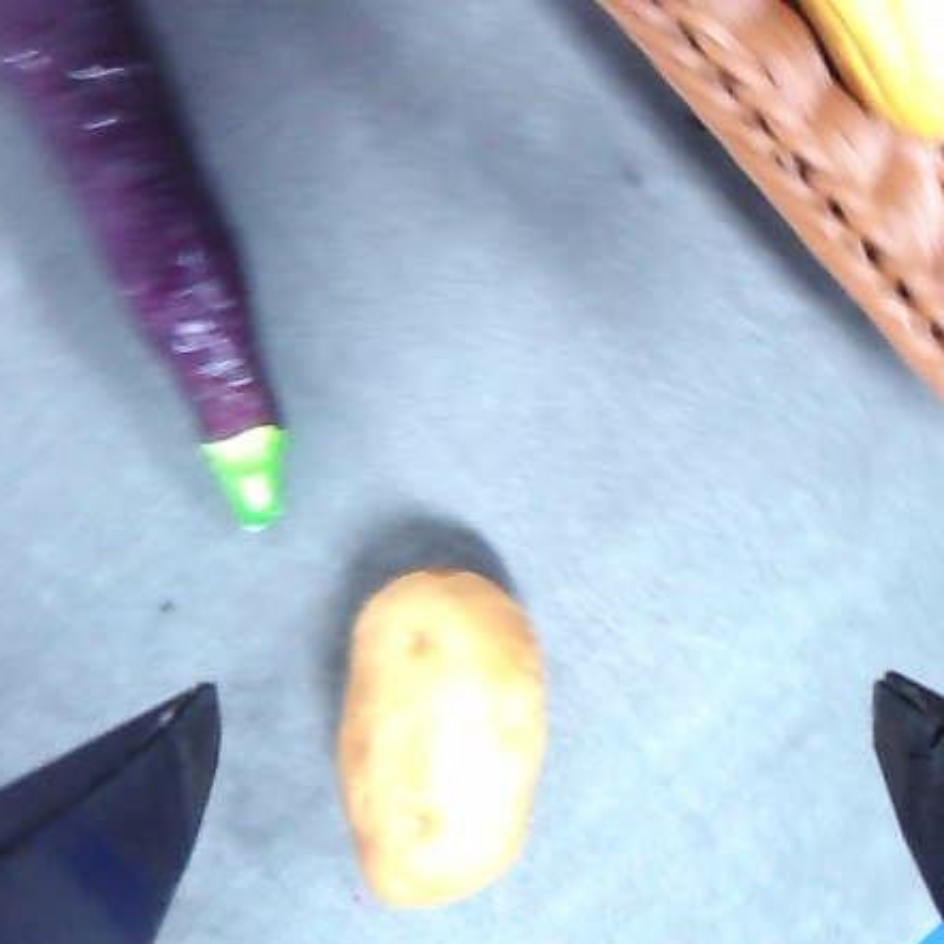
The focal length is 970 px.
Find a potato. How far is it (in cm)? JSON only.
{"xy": [445, 720], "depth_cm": 26.4}
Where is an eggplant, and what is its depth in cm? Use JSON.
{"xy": [80, 63], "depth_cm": 25.4}
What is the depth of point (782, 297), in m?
0.315
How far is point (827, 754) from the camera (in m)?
0.333
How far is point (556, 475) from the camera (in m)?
0.315
